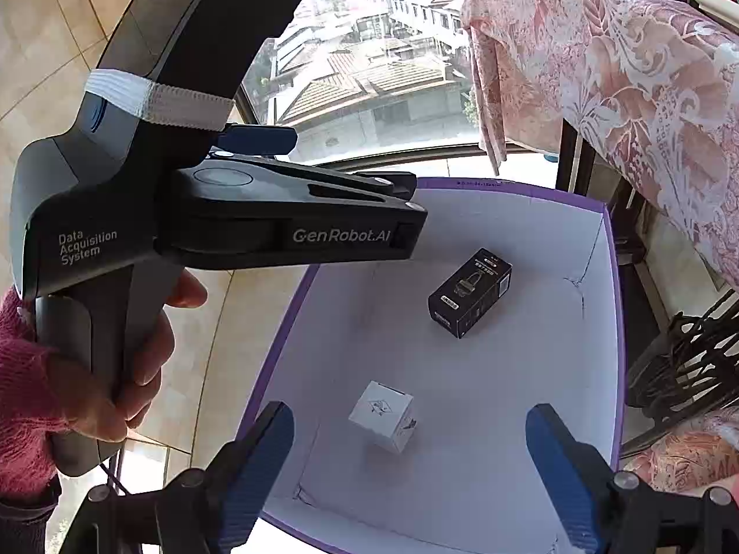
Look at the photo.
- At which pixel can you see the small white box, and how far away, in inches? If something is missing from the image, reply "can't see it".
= (383, 416), 11 inches
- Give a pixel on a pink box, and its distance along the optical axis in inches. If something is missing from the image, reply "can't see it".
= can't see it
